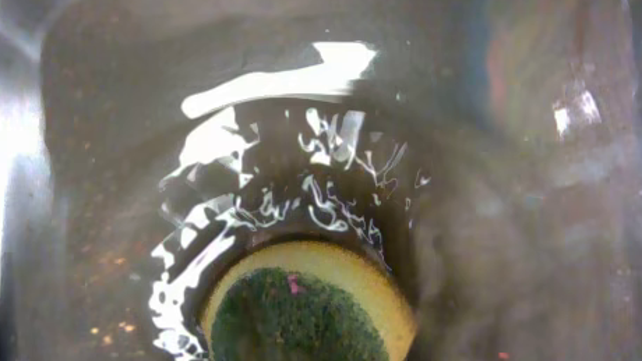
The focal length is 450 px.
[request] How far does the yellow sponge located at column 304, row 318 lie from the point of view of this shot? Reply in plain English.
[reply] The depth is 3.3 inches.
[request] Tell me the distance between the spot at pixel column 535, row 310 and the yellow sponge located at column 304, row 318. Reply in plain English.
[reply] About 2.3 inches.
[request] For this image, determine the depth of the spot at pixel column 482, row 226. Reply in plain English.
[reply] Close to 4.2 inches.
[request] distance camera the spot at pixel column 323, row 149
Reply in plain English.
[reply] I'd say 4.2 inches.
[request] depth from camera for the spot at pixel column 479, row 166
Reply in plain English.
[reply] Around 4.3 inches.
